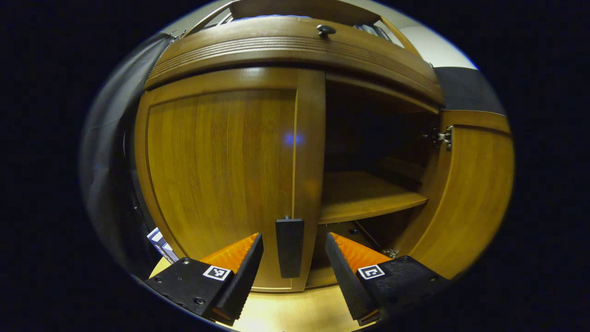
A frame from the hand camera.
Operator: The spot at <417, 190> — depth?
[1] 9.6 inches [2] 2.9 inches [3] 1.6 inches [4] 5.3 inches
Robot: [1]
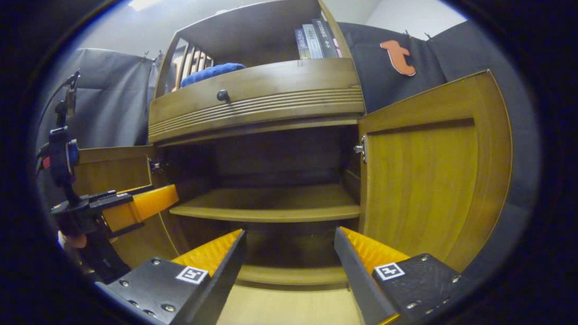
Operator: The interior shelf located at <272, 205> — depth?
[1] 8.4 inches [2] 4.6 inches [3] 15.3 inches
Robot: [3]
